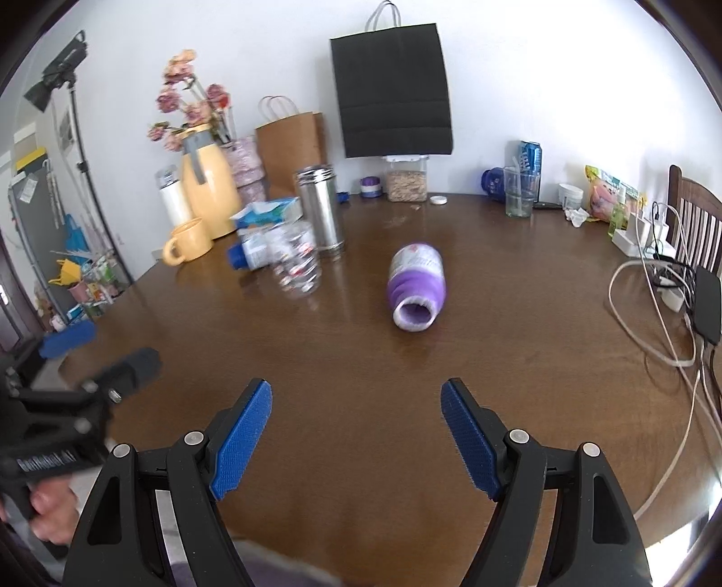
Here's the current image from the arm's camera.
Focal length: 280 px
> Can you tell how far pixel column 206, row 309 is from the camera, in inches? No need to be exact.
Its depth is about 15 inches.
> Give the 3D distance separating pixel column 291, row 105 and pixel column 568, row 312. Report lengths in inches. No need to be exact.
32 inches
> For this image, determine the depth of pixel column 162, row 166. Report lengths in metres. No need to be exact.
Around 0.87 metres.
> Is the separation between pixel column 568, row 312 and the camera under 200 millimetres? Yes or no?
no
